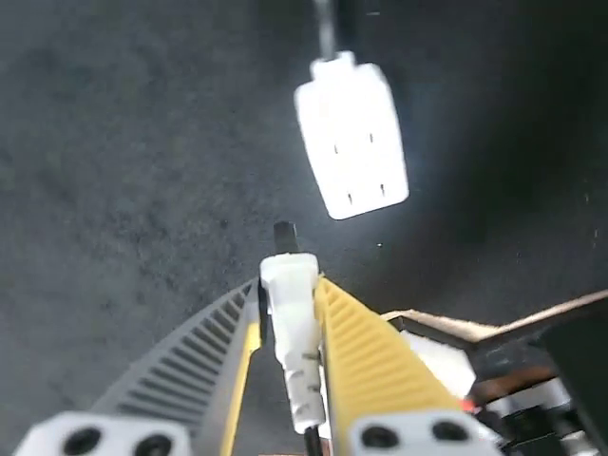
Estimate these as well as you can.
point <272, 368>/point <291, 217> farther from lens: point <272, 368>
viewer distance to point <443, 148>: 0.17 m
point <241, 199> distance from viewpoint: 0.18 m
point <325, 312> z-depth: 0.11 m
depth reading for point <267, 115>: 0.15 m
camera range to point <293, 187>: 0.18 m
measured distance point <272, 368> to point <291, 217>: 0.11 m
